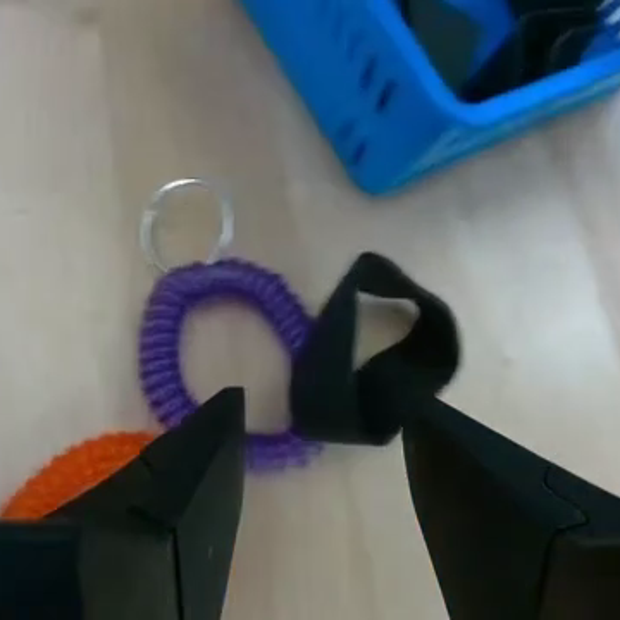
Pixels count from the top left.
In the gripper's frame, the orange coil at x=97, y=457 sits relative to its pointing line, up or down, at 24 mm down.
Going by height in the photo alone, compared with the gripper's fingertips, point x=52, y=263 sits higher.
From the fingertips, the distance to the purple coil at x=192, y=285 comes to 67 mm.
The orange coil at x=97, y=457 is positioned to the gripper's left.
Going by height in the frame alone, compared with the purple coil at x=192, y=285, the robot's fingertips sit lower.
